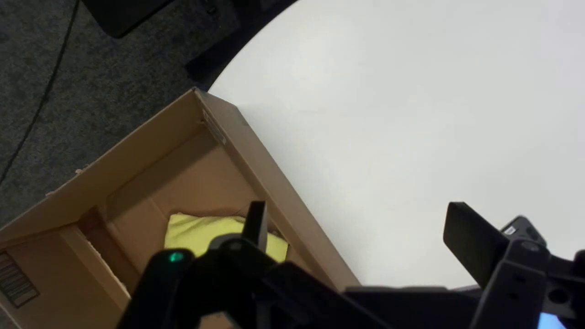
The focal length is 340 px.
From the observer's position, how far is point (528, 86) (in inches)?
25.09

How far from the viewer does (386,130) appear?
2.131 feet

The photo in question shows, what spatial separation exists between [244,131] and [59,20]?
50.66 inches

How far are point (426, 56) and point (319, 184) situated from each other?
1.037 feet

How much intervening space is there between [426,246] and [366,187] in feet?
0.570

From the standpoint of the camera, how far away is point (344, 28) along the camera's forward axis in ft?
2.059

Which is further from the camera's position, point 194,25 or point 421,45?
point 194,25

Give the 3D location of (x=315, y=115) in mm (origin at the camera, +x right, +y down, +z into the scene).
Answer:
(42, -99, 647)

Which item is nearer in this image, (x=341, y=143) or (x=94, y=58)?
(x=341, y=143)

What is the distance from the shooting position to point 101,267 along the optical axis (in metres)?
0.628

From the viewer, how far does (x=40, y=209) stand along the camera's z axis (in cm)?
42.6

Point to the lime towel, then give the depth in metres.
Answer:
[190, 233], 0.636 metres

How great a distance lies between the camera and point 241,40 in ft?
4.401

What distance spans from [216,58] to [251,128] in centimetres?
83.5

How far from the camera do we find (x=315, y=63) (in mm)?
635

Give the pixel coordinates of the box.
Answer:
(270, 165)

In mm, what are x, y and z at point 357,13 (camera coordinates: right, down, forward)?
(118, -286, 624)

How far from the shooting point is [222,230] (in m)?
0.631
